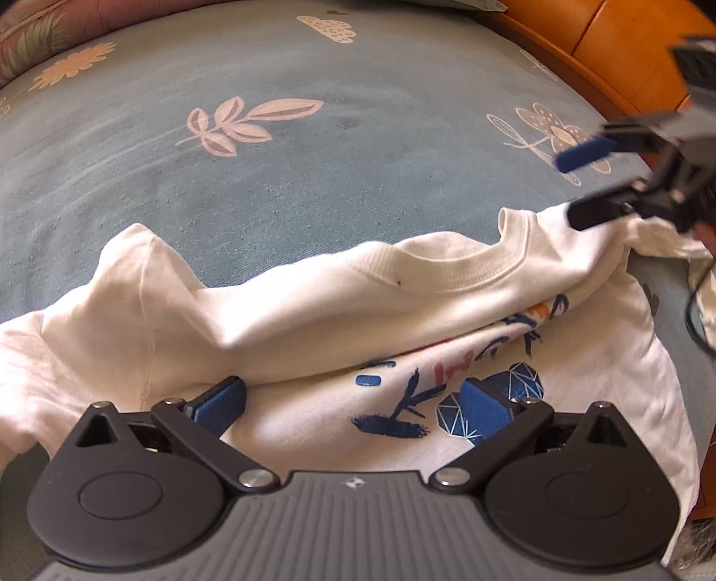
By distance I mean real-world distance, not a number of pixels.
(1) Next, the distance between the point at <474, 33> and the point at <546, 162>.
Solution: 47.7 cm
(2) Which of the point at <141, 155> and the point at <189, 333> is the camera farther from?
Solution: the point at <141, 155>
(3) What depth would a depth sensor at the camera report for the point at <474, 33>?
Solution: 50.9 cm
